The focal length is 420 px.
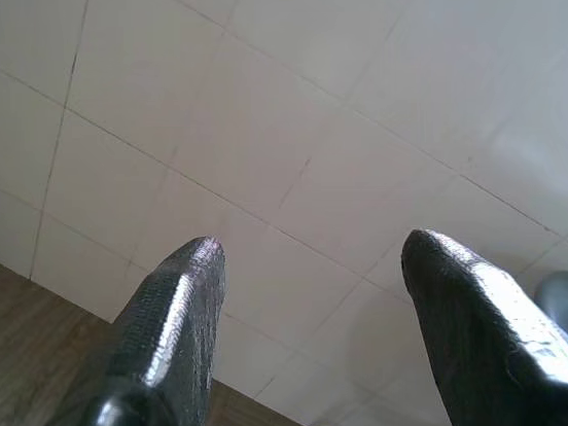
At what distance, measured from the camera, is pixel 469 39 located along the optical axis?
0.51 m

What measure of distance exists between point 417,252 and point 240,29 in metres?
0.54

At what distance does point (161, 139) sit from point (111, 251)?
28.9 cm

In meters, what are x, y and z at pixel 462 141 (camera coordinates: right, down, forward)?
(0.246, -0.098, 0.577)

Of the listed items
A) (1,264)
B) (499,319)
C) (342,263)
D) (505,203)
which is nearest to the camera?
(499,319)

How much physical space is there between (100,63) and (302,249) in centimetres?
43.8

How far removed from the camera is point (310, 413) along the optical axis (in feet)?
3.09

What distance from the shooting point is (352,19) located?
0.53 metres

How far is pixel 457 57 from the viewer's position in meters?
0.53

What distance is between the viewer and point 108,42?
2.015ft

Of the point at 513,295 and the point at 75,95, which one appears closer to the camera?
the point at 513,295

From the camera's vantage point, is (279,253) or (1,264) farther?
(1,264)

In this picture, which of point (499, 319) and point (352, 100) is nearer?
point (499, 319)

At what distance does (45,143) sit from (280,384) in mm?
677

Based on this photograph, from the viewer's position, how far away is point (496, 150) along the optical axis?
0.57 meters

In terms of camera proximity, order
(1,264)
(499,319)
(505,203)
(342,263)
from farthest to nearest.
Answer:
(1,264) > (342,263) > (505,203) > (499,319)

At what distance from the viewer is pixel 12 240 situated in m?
0.87

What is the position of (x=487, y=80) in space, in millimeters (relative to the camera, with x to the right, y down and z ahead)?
(258, -168, 533)

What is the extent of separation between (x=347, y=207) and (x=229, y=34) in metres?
0.31

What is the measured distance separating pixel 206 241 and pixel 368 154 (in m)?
0.55

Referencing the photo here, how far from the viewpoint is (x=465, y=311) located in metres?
0.07

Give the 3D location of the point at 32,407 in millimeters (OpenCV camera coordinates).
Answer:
(-459, 356, 746)

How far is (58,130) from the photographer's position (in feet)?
2.34
